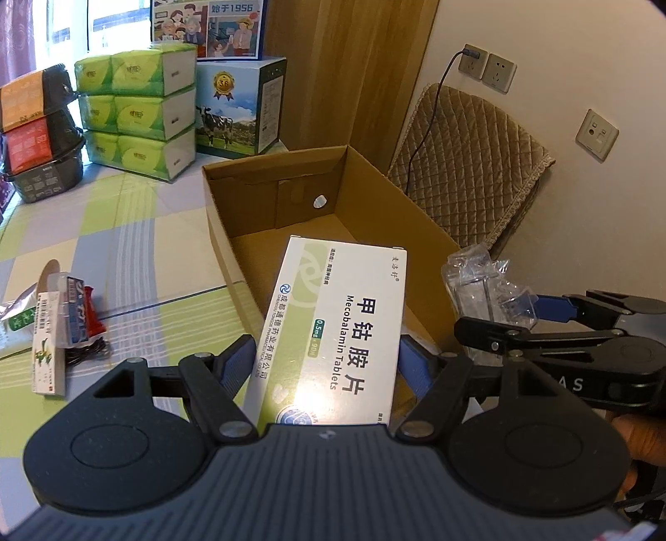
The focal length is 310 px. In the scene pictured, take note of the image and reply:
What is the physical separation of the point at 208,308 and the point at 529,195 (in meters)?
0.679

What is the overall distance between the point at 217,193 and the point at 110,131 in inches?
13.25

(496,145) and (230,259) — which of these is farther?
(496,145)

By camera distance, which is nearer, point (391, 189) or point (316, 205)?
point (391, 189)

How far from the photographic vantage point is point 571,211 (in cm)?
53.5

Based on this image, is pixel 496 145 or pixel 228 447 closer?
pixel 228 447

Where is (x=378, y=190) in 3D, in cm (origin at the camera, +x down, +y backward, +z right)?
(-9.7, -39.5, 6.7)

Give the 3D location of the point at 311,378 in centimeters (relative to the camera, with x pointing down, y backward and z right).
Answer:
(5.2, -13.6, -0.7)

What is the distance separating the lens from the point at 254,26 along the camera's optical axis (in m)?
0.428

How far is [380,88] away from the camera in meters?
0.786

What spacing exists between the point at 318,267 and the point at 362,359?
55 mm

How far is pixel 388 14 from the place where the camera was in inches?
23.76

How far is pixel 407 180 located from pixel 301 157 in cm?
55.3

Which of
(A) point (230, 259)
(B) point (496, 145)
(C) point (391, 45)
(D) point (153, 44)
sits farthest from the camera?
(C) point (391, 45)

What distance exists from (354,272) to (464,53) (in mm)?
765

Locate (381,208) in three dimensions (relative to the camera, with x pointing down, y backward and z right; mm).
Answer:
(-75, -403, 71)

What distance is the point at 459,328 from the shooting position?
0.587 feet

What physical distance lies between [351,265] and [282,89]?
1.813 feet

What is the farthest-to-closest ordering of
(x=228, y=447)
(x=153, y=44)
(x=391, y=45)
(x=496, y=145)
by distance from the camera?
(x=391, y=45)
(x=496, y=145)
(x=153, y=44)
(x=228, y=447)

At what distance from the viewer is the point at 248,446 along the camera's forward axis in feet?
0.177

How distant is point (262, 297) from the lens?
380 millimetres

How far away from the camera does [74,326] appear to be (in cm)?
25.6

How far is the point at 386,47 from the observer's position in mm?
684
